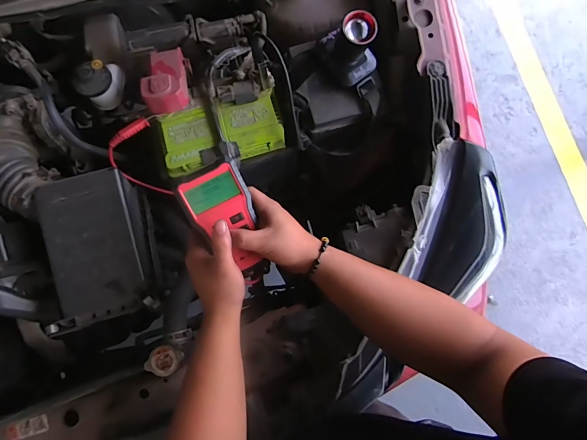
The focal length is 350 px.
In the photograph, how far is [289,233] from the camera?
442 mm

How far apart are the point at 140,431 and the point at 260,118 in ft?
1.675

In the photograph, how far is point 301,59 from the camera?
533 mm

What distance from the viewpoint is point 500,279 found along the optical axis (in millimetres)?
1493

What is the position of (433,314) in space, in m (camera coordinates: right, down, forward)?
(0.164, 0.111, 0.427)

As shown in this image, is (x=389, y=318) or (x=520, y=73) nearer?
(x=389, y=318)

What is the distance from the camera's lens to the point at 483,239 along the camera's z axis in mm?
529

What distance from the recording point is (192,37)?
0.543 metres

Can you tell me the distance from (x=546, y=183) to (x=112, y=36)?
1.700 m

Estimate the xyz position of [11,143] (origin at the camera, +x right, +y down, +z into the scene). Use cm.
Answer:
(-41.4, -11.2, 49.9)

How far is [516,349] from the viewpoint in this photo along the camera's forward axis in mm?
400

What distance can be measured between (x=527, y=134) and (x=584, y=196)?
1.129 ft

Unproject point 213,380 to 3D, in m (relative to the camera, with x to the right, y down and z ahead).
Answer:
(-0.092, 0.184, 0.403)

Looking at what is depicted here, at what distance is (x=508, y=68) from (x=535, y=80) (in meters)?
0.147

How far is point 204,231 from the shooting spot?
0.435 meters

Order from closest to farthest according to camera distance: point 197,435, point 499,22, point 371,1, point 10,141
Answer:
1. point 197,435
2. point 10,141
3. point 371,1
4. point 499,22

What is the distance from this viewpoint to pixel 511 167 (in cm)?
160.8

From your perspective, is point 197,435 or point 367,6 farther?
point 367,6

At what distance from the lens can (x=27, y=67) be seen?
479mm

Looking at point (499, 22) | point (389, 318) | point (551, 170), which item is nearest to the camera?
point (389, 318)

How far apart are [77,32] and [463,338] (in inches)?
30.16

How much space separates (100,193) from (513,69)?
1872 millimetres
